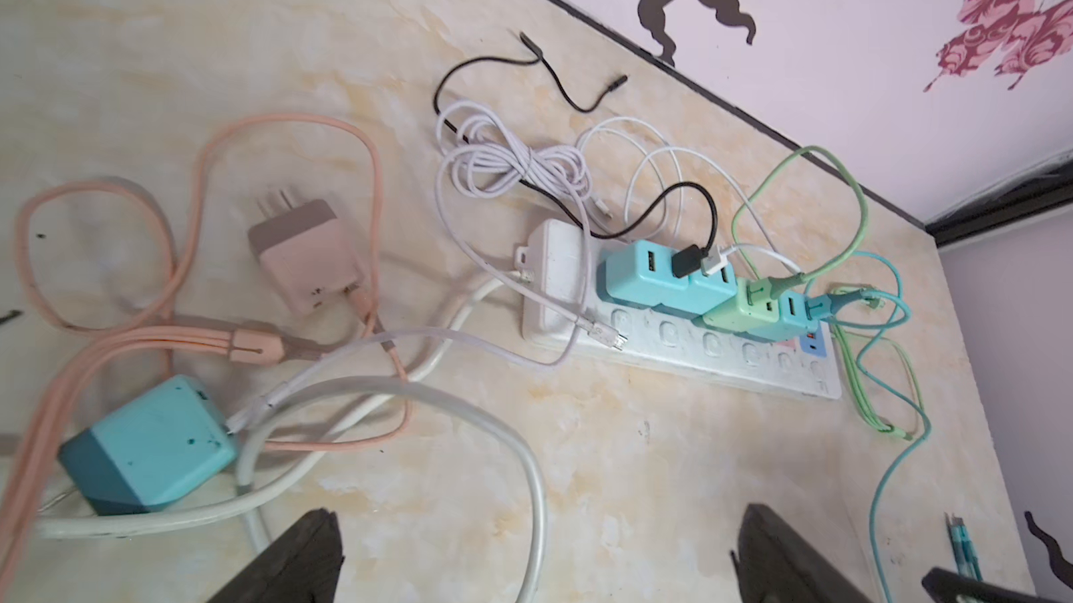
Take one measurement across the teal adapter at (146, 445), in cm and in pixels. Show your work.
Real size ~ 4.1 cm
Edge pixels: (121, 407), (180, 497)
Size in pixels = sqrt((180 - 121)**2 + (497 - 407)**2) = 108 px
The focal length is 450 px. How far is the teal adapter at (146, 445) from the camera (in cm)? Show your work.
Distance from the camera = focal length * real size / size in pixels = 450 * 4.1 / 108 = 17.1 cm
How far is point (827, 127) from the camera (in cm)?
58.6
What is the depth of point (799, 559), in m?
0.076
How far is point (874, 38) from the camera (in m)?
0.485
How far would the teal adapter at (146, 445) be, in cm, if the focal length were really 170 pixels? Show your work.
Distance from the camera = focal length * real size / size in pixels = 170 * 4.1 / 108 = 6.5 cm
